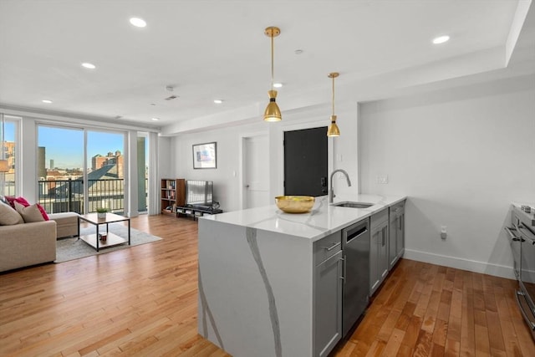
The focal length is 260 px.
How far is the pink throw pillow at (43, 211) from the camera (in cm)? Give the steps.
Opposite edges: (38, 203), (47, 220)
Real span ≈ 28.9 cm
Apparent span = √((47 − 38)² + (220 − 203)²) = 19 px
Distance = focal length × real span / apparent span = 260 × 28.9 / 19 = 395.5 cm
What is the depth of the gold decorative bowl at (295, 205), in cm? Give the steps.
Opposite edges: (276, 203), (314, 204)
Real span ≈ 31.2 cm
Apparent span = √((314 − 276)² + (204 − 203)²) = 38 px
Distance = focal length × real span / apparent span = 260 × 31.2 / 38 = 213.5 cm
